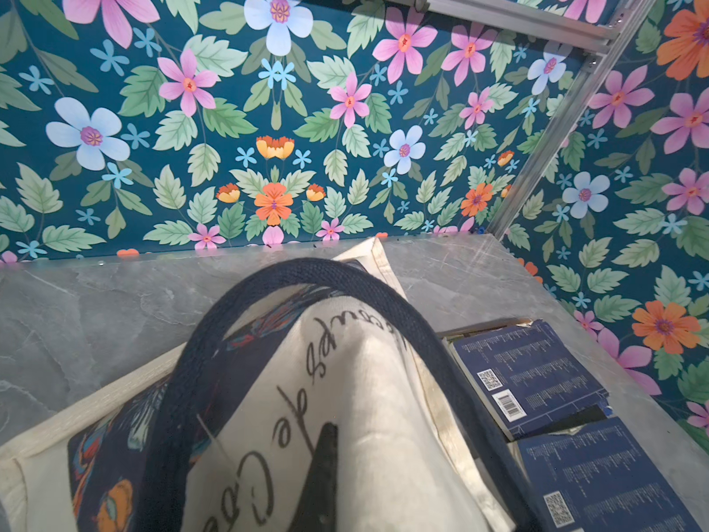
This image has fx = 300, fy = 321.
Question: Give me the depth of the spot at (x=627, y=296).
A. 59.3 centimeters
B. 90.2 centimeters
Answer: A.

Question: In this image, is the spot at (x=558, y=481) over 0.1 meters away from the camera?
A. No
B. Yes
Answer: B.

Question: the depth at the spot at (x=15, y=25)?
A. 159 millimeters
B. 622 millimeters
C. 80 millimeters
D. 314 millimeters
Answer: D.

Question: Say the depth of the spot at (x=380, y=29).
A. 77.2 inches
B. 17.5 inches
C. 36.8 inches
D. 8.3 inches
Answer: B.

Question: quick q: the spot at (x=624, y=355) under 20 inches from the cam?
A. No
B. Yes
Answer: A.

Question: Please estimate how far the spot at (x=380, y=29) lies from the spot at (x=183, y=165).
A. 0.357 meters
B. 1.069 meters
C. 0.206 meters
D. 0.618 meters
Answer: A.

